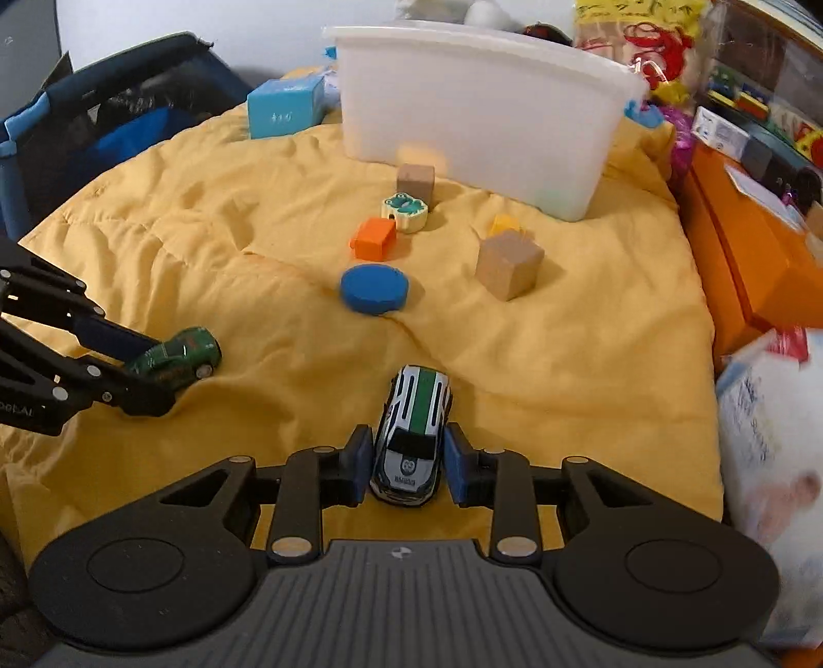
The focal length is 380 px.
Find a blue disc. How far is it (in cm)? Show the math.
Location: (370, 288)
Opposite edges: (340, 284), (407, 294)
Size in the image = √((407 − 340)² + (294 − 284)²) = 68 px
True size ≈ 3.8 cm
Distance from the camera = focal length × true size / size in the image = 380 × 3.8 / 68 = 21.2 cm
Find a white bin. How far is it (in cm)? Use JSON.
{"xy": [518, 116], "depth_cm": 24.7}
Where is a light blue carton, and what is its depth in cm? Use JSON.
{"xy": [284, 105], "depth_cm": 36.1}
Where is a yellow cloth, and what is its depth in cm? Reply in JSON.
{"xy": [227, 233], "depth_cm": 25.2}
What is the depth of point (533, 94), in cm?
22.7
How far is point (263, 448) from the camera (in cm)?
15.7
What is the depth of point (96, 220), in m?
0.272
